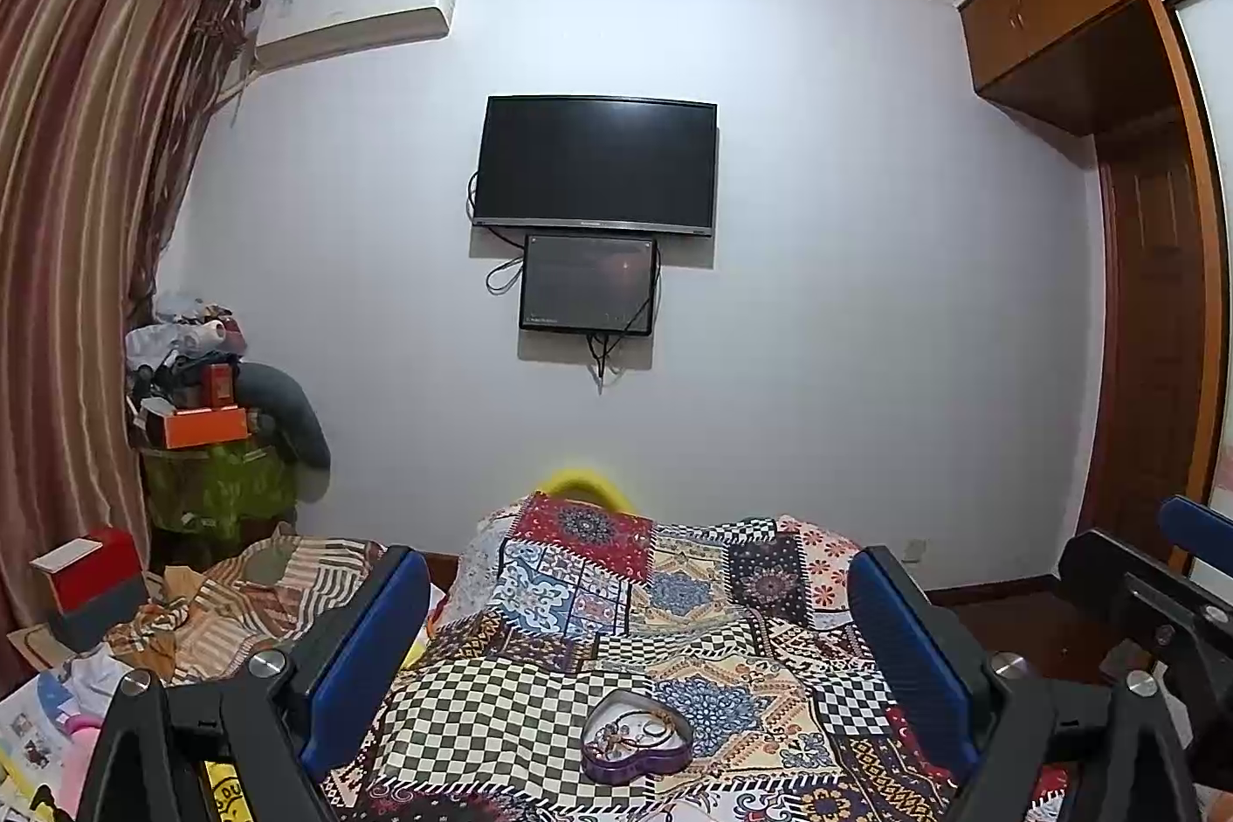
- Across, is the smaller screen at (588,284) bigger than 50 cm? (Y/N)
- N
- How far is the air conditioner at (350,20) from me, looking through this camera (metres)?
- The range from the camera to the air conditioner at (350,20) is 1.346 m.
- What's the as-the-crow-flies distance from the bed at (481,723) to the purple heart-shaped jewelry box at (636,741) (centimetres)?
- Measured point to point, the bed at (481,723) and the purple heart-shaped jewelry box at (636,741) are 14.4 cm apart.
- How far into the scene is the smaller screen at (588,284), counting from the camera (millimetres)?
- From where the picture was taken, the smaller screen at (588,284) is about 1546 mm away.
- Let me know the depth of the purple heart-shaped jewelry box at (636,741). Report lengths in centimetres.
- Looking through the camera, the purple heart-shaped jewelry box at (636,741) is about 41.0 cm away.
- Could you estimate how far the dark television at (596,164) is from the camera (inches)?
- Along the camera's viewing axis, the dark television at (596,164) is 59.2 in out.
